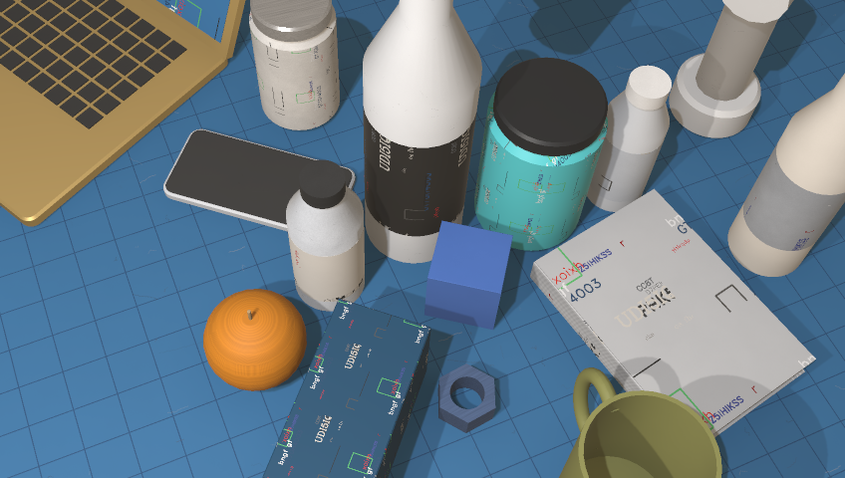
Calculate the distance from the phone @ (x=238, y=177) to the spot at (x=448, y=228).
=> 0.186 m.
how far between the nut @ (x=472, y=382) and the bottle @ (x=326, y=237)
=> 0.151 m.
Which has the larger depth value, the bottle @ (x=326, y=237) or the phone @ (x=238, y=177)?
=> The phone.
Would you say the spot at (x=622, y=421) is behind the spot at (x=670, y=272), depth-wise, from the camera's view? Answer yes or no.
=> No.
